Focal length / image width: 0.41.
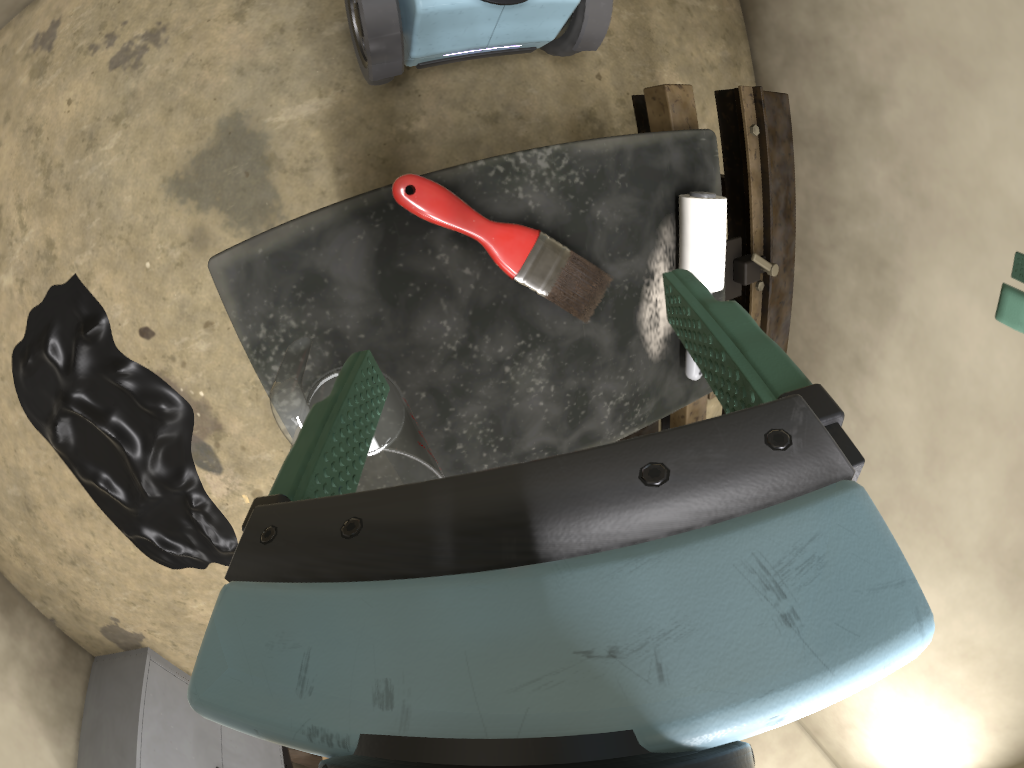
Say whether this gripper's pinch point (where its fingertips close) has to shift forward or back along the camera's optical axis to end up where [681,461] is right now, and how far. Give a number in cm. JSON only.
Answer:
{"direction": "back", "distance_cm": 9.3}

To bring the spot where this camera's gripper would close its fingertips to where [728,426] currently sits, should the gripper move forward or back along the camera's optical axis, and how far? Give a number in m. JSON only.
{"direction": "back", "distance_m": 0.091}

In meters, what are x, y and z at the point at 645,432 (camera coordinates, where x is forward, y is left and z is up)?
(1.418, -0.469, -0.170)

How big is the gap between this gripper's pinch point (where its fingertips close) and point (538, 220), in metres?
0.244

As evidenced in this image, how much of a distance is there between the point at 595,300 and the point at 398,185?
0.704 feet

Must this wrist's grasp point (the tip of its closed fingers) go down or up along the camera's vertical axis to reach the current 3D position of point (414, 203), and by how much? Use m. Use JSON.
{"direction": "up", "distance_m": 0.122}

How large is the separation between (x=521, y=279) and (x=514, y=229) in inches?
1.76

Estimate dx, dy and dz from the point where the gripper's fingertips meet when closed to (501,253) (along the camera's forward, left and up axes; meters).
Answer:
(0.194, 0.011, 0.092)

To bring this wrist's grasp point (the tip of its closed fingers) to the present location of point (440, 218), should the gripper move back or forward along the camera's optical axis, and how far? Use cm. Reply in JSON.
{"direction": "forward", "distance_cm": 16.2}

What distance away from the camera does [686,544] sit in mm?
47

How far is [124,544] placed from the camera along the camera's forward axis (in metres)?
1.031

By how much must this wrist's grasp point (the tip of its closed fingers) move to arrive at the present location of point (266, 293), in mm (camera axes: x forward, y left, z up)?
(146, 202, 55)

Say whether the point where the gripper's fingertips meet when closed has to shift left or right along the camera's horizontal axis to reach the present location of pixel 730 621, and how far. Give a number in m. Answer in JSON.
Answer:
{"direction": "right", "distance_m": 0.023}

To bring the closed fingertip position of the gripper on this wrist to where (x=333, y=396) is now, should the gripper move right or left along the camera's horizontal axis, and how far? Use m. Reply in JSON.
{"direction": "left", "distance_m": 0.061}

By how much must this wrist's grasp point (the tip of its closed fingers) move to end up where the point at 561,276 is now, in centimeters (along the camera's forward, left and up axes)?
(22.2, -4.4, 7.9)

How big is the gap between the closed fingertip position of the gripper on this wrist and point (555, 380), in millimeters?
294

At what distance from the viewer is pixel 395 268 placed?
13.04 inches

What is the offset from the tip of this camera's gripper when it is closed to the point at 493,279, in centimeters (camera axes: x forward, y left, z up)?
(21.6, 1.8, 7.5)

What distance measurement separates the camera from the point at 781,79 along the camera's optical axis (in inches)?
41.66

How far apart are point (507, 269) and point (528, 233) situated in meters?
0.037
